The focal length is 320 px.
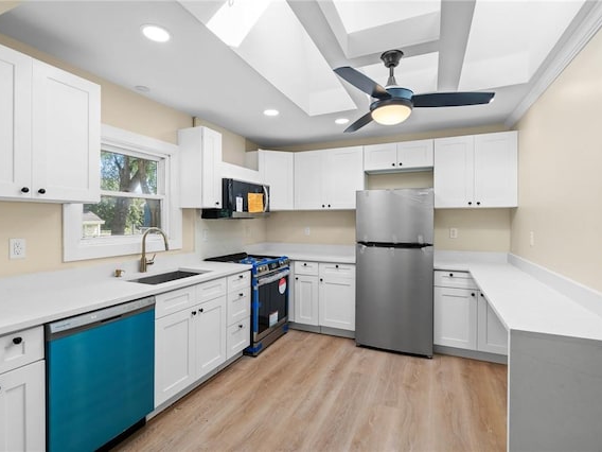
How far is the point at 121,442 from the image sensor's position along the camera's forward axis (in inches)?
75.5

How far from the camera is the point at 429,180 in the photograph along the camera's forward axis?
386cm

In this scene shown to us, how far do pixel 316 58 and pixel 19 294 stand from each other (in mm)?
2866

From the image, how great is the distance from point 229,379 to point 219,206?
5.23ft

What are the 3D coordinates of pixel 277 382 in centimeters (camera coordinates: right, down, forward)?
(-20, 133, 269)

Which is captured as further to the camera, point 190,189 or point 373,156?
point 373,156

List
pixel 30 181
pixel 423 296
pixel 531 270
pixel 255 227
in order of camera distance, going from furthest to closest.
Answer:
1. pixel 255 227
2. pixel 423 296
3. pixel 531 270
4. pixel 30 181

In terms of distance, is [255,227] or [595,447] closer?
[595,447]

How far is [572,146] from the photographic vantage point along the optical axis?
1967mm

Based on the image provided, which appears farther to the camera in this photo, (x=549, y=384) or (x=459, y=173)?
(x=459, y=173)

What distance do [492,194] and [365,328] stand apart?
1.93 m

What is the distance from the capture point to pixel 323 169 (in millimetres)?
4064

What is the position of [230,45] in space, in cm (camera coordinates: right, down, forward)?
(-43, -110, 193)

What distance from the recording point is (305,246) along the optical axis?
4500 millimetres

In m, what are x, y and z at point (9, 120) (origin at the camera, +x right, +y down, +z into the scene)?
(-1.52, -0.55, 1.61)

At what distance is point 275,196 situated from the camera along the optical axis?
4129mm

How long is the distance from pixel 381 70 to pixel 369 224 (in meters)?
1.50

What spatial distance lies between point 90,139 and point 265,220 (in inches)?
113

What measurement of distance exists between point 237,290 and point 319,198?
1685 millimetres

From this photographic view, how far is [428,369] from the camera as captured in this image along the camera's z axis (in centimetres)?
299

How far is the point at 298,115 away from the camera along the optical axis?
3.23m

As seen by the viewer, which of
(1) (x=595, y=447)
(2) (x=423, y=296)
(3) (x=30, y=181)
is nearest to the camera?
(1) (x=595, y=447)

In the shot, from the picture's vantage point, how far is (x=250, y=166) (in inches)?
163
